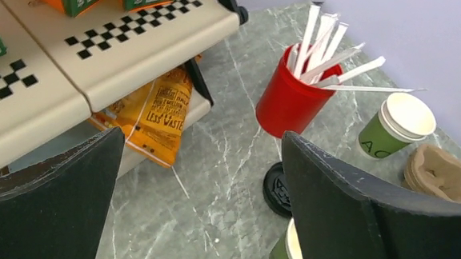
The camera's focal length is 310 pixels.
[request] In the left-right direction, how far is the black lid from the fingers (cm)?
[reply] right by 11.1 cm
[request] What's the remaining forward stroke to the black lid (cm)?
[reply] 13.9 cm
